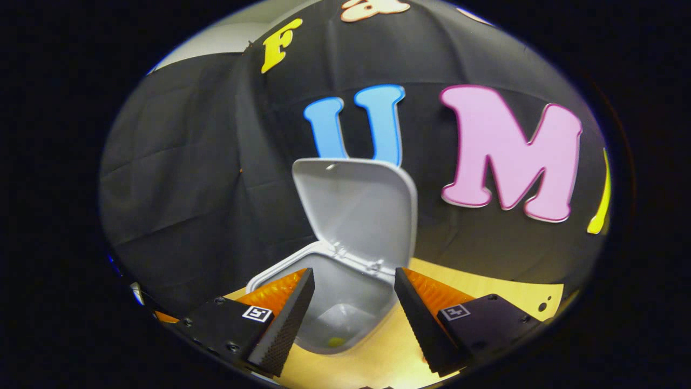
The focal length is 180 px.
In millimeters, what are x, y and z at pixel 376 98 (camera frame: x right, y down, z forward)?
(67, -277, 346)

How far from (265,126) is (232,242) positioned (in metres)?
0.64

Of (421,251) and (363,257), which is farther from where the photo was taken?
(421,251)

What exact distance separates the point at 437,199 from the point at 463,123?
218mm

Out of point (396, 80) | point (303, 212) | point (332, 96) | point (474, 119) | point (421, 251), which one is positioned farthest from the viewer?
point (303, 212)

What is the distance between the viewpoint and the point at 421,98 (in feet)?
0.94

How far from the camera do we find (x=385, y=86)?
0.32 meters

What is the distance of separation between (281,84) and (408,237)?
2.011 ft

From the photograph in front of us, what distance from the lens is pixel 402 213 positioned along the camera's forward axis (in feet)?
0.55

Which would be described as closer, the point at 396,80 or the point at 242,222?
the point at 396,80

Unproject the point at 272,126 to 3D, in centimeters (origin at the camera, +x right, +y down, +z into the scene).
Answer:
(-29.7, -32.1, 56.6)

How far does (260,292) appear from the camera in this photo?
92 mm

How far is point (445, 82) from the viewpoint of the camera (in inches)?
9.18

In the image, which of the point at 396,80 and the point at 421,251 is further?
the point at 421,251

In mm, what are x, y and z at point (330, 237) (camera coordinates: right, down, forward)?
(-31, 74, 289)

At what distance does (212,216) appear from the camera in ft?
1.96

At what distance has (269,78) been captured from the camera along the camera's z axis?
426 millimetres

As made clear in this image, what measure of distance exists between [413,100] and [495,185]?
276 millimetres

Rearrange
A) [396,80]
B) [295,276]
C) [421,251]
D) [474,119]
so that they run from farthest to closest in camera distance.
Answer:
[421,251] → [396,80] → [474,119] → [295,276]

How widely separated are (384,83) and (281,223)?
66.3 cm

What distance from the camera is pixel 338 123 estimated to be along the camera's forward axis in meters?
0.44

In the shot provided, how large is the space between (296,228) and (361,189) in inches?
22.51

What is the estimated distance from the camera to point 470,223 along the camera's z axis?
1.164 feet
